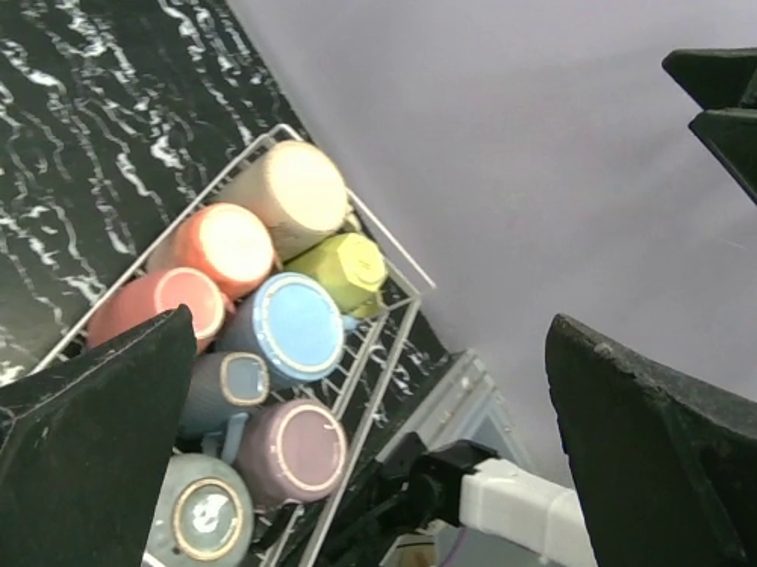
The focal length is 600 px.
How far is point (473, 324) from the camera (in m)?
0.882
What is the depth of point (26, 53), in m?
0.600
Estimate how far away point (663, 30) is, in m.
0.618
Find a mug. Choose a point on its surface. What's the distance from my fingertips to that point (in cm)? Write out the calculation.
Where the fingertips would meet: at (366, 318), depth ~ 14.9 cm
Mug: at (288, 322), depth ~ 53.1 cm
Ahead = object depth - fingertip depth = 53.1 - 14.9 = 38.2 cm
Right of the fingertips ~ -7.4 cm
Down from the fingertips ~ 5.2 cm
Straight-line distance = sqrt(ahead**2 + right**2 + down**2) = sqrt(38.2**2 + (-7.4)**2 + 5.2**2) = 39.3 cm
